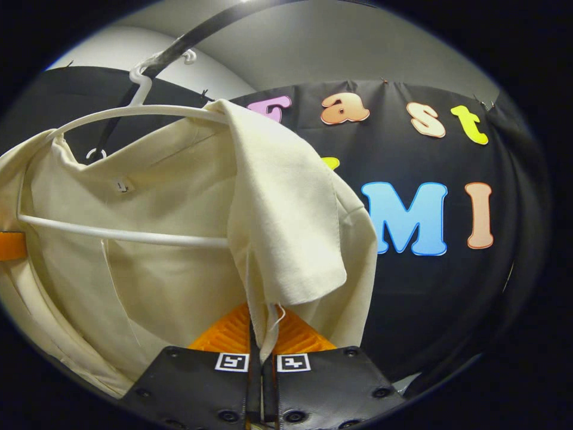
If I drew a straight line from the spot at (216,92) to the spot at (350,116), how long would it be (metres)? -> 2.009 m.
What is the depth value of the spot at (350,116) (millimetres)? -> 728 mm.
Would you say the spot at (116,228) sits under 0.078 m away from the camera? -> No.
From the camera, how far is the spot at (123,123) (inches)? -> 28.9 in.
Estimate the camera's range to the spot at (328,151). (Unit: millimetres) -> 746 mm.
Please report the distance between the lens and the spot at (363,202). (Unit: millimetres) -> 667 mm.
